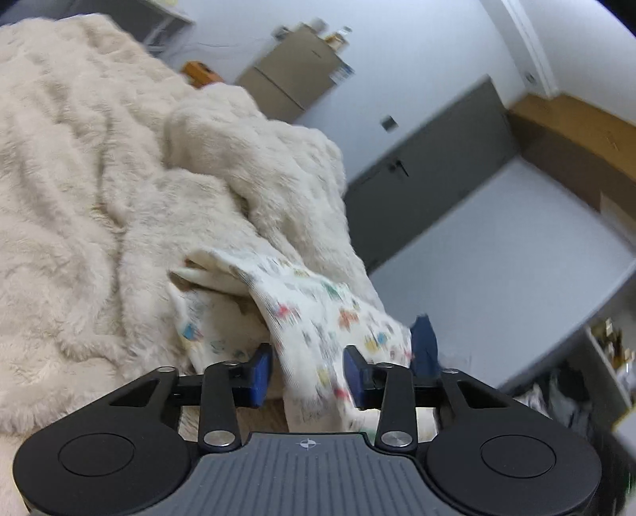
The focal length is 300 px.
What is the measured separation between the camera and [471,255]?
1.878m

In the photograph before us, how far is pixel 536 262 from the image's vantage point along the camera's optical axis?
1500 millimetres

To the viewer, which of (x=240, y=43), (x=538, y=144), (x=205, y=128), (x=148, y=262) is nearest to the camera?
(x=148, y=262)

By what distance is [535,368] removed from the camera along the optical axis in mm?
956

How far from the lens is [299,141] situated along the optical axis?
551 millimetres

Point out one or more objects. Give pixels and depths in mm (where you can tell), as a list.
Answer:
- brown cabinet [294,75]: 1185 mm
- open shelf [604,357]
- grey door [429,166]: 1891 mm
- fluffy cream blanket [79,198]: 287 mm

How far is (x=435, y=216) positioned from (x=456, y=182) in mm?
328

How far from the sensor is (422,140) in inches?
69.48

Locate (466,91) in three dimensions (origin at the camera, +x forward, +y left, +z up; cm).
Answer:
(154.5, -112.9, 134.9)

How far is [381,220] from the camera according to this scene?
214.2 cm

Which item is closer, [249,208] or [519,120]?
[249,208]

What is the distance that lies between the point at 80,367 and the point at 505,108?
2653mm

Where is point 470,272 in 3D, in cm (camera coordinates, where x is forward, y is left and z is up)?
(183.8, -113.7, 7.9)

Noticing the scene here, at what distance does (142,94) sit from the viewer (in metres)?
0.537

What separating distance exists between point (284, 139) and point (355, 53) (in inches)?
56.41

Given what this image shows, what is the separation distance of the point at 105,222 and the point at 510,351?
1847mm

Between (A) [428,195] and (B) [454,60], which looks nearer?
(B) [454,60]

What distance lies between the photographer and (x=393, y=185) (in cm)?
196.1
